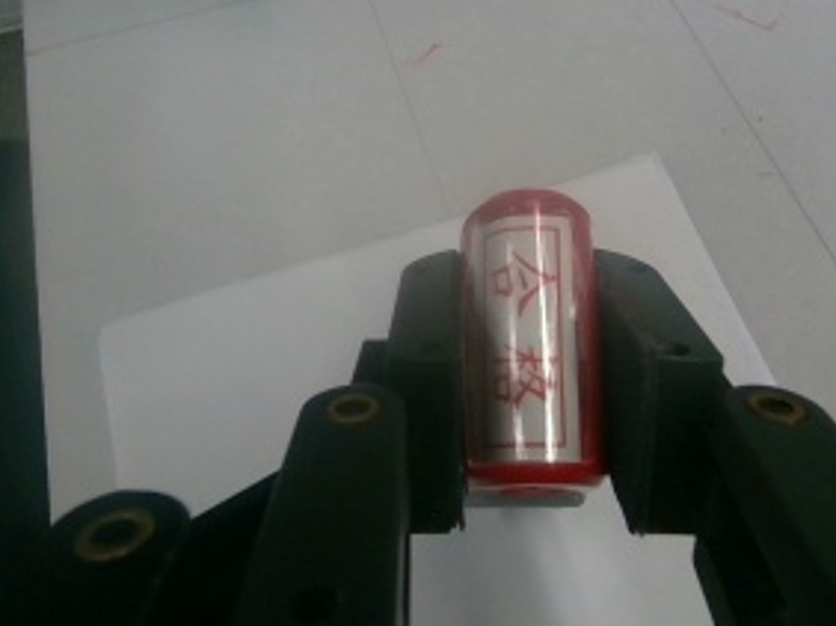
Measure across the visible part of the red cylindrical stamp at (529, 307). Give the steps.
True size ≈ 4.3 cm
Edges: (525, 190), (536, 484)
Size in pixels = sqrt((536 - 525)^2 + (484 - 190)^2) = 294 px
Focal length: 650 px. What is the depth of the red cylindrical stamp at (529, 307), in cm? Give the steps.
Depth = focal length * true size / size in pixels = 650 * 4.3 / 294 = 9.5 cm
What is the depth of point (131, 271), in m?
0.168
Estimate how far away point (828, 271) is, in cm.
16.5
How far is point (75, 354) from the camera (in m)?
0.159
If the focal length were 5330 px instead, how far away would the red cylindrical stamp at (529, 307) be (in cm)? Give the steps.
Depth = focal length * true size / size in pixels = 5330 * 4.3 / 294 = 78.0 cm
